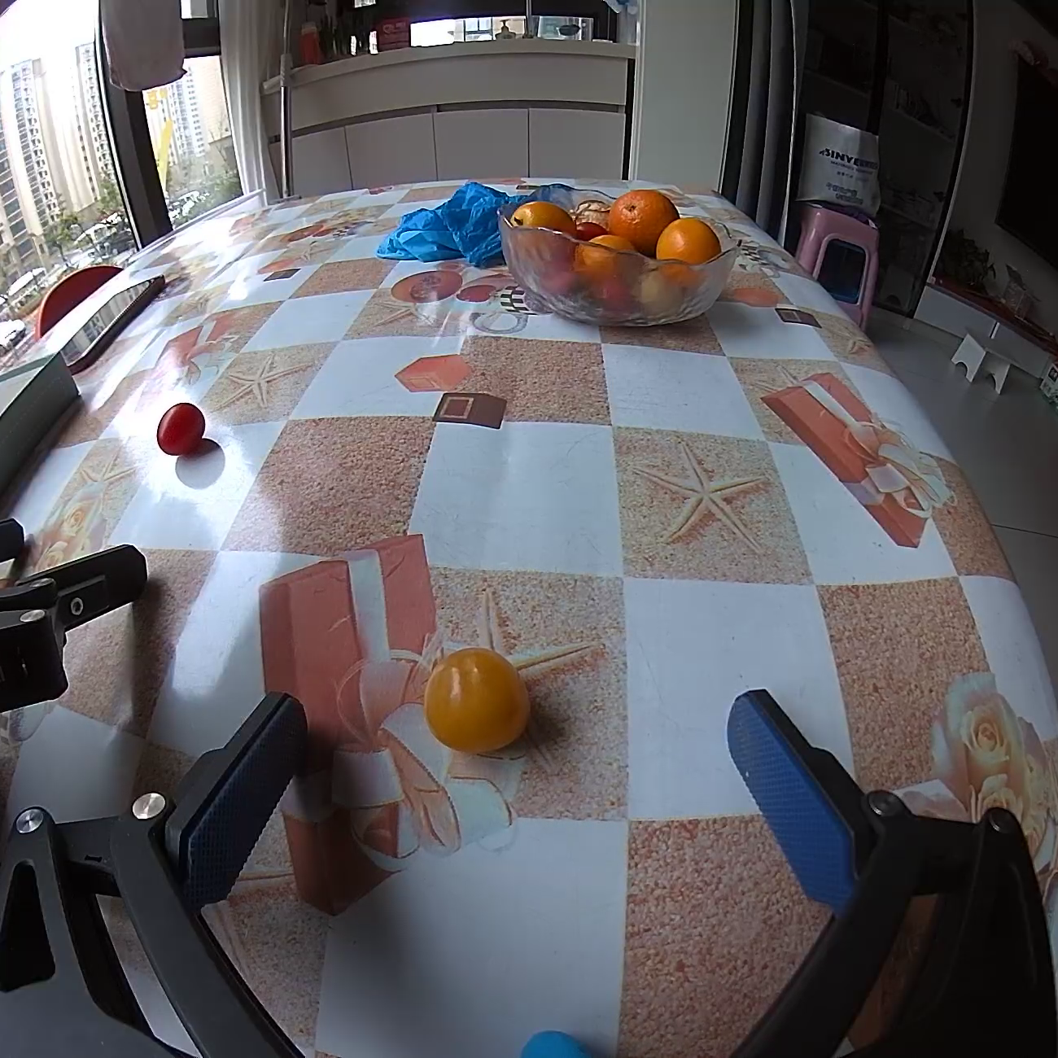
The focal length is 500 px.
Operator: How broad is the yellow-orange tomato seen at [475, 699]? Round it.
Robot: Around 0.02 m, I'd say.
